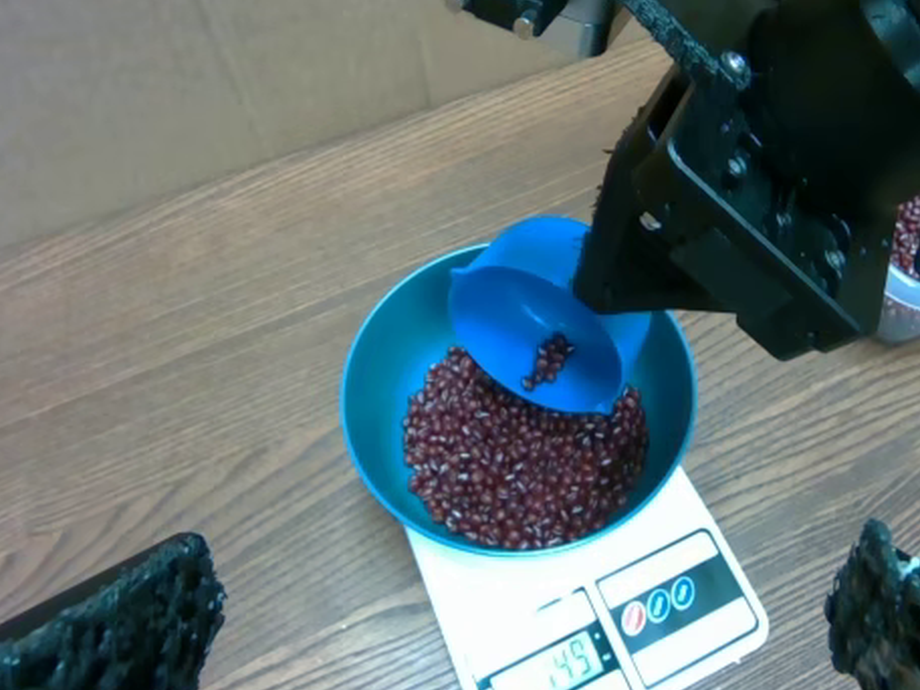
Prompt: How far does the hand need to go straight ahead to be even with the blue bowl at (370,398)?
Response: For the fingertips to be even with the blue bowl at (370,398), the arm must advance 216 mm.

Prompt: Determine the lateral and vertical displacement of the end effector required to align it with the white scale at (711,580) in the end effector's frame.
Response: Before approaching the white scale at (711,580), the arm must first move 90 mm to the right and 189 mm down.

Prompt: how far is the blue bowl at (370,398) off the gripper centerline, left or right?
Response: Centering the tool tip on the blue bowl at (370,398) calls for a sideways translation of 85 mm to the left.

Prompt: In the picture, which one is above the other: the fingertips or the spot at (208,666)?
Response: In the picture, the fingertips are above the spot at (208,666).

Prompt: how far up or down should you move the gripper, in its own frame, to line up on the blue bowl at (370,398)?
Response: The gripper's vertical error to the blue bowl at (370,398), expressed in its own frame, is 101 mm down.

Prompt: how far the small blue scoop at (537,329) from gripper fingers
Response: The small blue scoop at (537,329) lies roughly 211 mm from the fingertips.

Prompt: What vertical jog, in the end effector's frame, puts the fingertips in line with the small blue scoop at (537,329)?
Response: The up/down move of the end effector in its own frame that lines it up with the small blue scoop at (537,329) is 56 mm down.

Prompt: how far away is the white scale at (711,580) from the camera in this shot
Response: Seen from the camera, the white scale at (711,580) lies at a depth of 340 mm.

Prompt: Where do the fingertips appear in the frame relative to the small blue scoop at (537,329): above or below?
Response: The fingertips appear below the small blue scoop at (537,329) in the frame.

